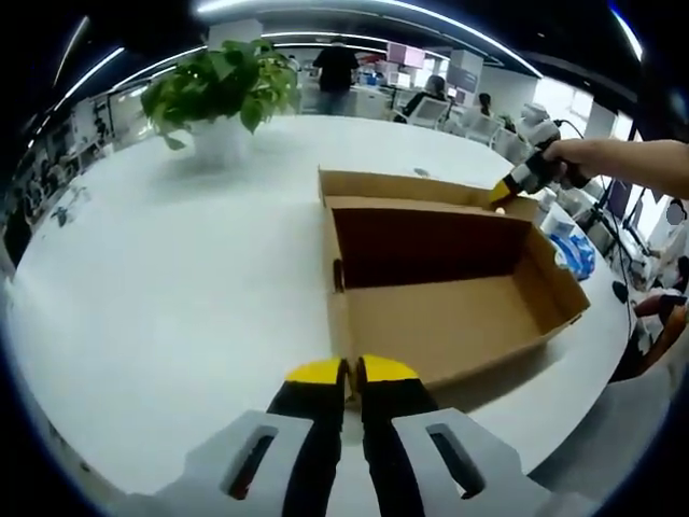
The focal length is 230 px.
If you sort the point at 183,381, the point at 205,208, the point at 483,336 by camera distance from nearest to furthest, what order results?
the point at 183,381
the point at 483,336
the point at 205,208

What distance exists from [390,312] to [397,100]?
392.5 centimetres

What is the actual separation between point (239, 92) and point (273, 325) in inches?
16.15

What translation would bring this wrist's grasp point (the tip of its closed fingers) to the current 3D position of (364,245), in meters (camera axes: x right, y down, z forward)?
(0.013, -0.061, 0.094)

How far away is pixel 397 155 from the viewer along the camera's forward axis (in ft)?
1.890

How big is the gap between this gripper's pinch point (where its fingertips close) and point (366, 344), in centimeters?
7.3

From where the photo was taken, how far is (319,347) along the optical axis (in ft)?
0.646

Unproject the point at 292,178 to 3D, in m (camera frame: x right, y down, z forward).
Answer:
(-0.118, -0.151, 0.412)

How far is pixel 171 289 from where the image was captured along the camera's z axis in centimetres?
20.9

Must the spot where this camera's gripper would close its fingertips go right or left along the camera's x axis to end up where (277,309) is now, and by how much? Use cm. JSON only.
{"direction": "left", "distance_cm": 7.5}

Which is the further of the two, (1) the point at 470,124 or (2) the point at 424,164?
(1) the point at 470,124

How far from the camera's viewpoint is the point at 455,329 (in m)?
0.207

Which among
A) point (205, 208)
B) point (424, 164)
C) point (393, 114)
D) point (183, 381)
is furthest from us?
point (393, 114)

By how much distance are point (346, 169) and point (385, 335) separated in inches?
14.68

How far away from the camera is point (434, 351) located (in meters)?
0.188

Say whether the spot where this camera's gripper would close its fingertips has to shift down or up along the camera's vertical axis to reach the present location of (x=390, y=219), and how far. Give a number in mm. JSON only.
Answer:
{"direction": "up", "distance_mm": 84}

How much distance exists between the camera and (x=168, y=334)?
0.562ft

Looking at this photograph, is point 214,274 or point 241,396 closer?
point 241,396

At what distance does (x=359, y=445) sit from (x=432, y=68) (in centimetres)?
590.2

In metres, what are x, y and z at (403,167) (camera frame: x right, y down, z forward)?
(0.122, -0.216, 0.515)

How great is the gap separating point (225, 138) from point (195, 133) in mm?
73

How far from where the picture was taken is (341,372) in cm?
9.5

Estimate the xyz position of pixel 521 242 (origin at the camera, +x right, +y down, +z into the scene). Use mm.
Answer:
(248, -20, 268)

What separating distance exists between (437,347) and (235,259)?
0.817 ft

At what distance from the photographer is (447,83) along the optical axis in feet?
8.385

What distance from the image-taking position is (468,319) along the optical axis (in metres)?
0.216
